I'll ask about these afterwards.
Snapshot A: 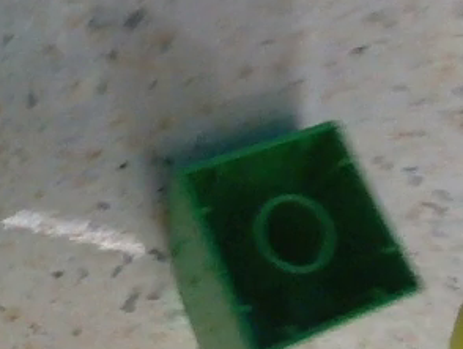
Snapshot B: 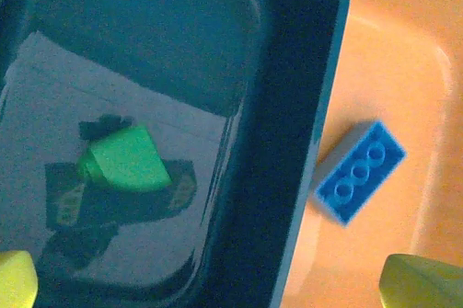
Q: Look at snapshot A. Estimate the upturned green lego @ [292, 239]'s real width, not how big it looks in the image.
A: 0.038 m
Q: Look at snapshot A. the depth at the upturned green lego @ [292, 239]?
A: 0.106 m
